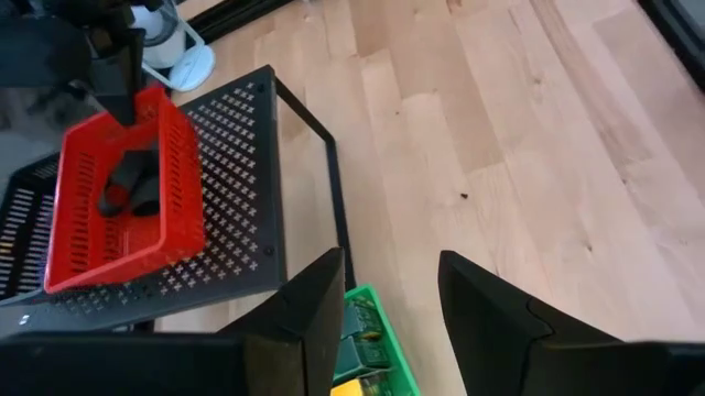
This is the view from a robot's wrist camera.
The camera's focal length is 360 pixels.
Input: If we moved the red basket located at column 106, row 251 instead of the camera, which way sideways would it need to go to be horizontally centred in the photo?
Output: right
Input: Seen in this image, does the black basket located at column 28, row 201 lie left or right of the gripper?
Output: left
